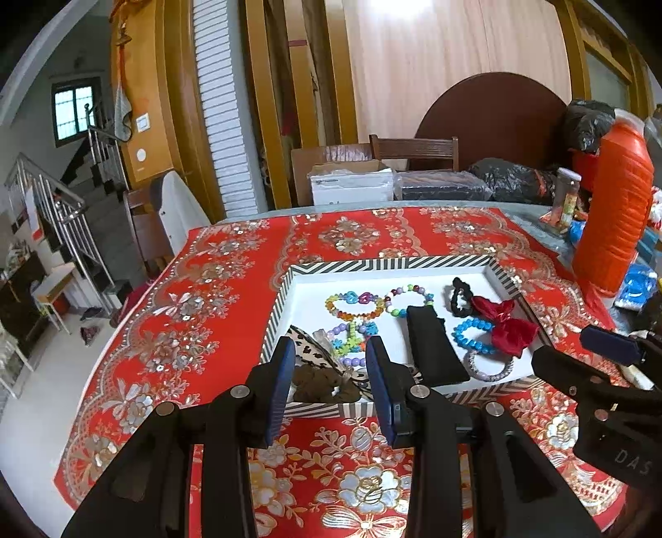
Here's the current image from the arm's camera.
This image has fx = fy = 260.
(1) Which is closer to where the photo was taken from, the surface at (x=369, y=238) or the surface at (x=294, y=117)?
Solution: Going with the surface at (x=369, y=238).
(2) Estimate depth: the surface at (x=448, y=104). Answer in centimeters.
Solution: 90.7 cm.
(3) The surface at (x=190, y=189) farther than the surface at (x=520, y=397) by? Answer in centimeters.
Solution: The surface at (x=190, y=189) sits 86.2 cm further back.
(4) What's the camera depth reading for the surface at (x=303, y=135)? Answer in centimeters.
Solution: 100.2 cm or so.
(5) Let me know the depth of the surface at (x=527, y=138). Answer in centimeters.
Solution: 88.3 cm.
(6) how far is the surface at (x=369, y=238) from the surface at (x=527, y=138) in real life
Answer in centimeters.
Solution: approx 120.8 cm
